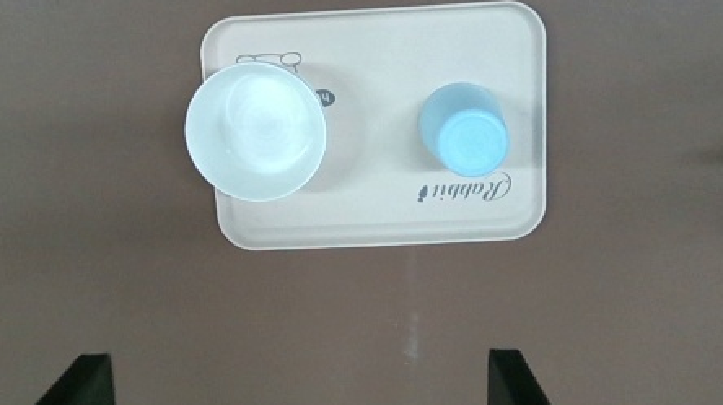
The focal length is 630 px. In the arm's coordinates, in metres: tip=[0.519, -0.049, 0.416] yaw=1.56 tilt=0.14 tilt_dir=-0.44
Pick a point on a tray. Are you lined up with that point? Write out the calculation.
Tray: pixel (373, 64)
Where the gripper would land: (358, 93)
Error right in the image ≈ 0.014 m
Error up in the image ≈ 0.026 m
Image right, in the arm's axes = (cos(yaw), sin(yaw)) = (cos(1.56), sin(1.56)) = (0.011, 1.000)
Image up, in the arm's axes = (-sin(yaw), cos(yaw)) = (-1.000, 0.011)
Move = error right × image right + error up × image up = 0.014 × (0.011, 1.000) + 0.026 × (-1.000, 0.011) = (-0.026, 0.014) m
Goal = tip + move = (0.519, -0.049) + (-0.026, 0.014) = (0.493, -0.035) m
Length of the move = √((-0.026)² + 0.014²) = 0.030 m
Lined up (within 0.02 m)? 0.030 ≥ 0.02, so no
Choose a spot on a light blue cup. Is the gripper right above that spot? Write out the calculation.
Light blue cup: pixel (463, 132)
Where the gripper would land: (358, 93)
Error right in the image ≈ 0.083 m
Error up in the image ≈ -0.017 m
Image right, in the arm's axes = (cos(yaw), sin(yaw)) = (cos(1.56), sin(1.56)) = (0.011, 1.000)
Image up, in the arm's axes = (-sin(yaw), cos(yaw)) = (-1.000, 0.011)
Move = error right × image right + error up × image up = 0.083 × (0.011, 1.000) + (-0.017) × (-1.000, 0.011) = (0.018, 0.083) m
Goal = tip + move = (0.519, -0.049) + (0.018, 0.083) = (0.537, 0.034) m
Length of the move = √(0.018² + 0.083²) = 0.085 m
Lined up (within 0.02 m)? 0.085 ≥ 0.02, so no
